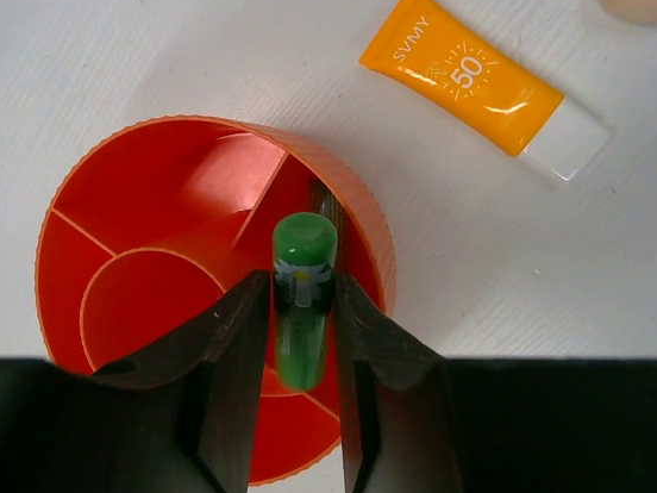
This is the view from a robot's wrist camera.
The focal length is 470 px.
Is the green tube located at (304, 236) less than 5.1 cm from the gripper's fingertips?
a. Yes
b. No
a. Yes
